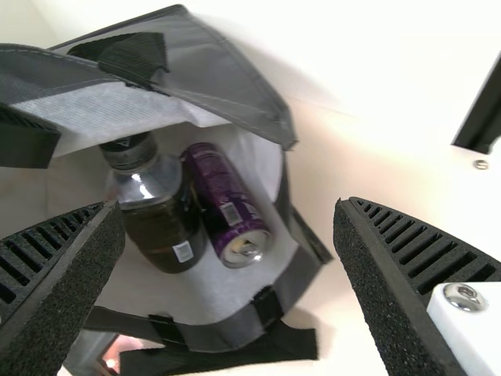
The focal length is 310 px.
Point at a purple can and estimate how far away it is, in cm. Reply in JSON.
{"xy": [237, 230], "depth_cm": 27.8}
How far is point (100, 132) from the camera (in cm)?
18.2
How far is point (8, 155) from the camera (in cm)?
15.0
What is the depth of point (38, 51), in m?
0.158
